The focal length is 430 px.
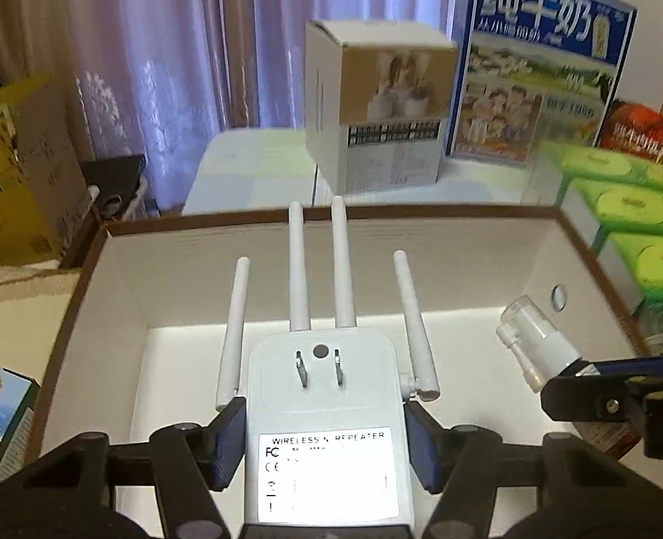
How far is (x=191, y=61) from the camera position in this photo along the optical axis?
4.212ft

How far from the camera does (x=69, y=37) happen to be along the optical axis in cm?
113.6

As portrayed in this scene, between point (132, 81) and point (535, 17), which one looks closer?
point (535, 17)

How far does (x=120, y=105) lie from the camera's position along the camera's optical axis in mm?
1369

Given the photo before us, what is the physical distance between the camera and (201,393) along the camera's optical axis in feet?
1.022

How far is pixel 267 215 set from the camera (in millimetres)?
288

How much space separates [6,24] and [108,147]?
692 millimetres

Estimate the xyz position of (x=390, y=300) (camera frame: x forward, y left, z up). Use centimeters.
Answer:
(35.6, -4.9, -2.5)

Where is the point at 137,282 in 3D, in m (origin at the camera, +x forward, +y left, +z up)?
(0.311, 0.150, -0.008)

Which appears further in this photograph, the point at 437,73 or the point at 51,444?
the point at 437,73

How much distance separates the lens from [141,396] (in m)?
0.306

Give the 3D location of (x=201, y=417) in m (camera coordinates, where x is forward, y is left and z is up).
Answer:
(0.297, 0.097, -0.108)

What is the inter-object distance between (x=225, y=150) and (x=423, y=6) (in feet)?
3.270

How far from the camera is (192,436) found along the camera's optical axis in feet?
0.329

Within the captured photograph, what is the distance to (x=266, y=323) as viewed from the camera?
358 millimetres

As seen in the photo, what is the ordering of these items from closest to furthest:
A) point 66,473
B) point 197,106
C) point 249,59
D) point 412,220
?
1. point 66,473
2. point 412,220
3. point 249,59
4. point 197,106

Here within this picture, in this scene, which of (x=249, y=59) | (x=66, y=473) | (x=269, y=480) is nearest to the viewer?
(x=66, y=473)

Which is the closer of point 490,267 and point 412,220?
point 412,220

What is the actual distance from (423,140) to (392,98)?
0.073m

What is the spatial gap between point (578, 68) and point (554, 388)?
0.484 meters

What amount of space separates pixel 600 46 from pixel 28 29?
166.0 centimetres

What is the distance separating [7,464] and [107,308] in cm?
37.8

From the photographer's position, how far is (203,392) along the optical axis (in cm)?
31.2
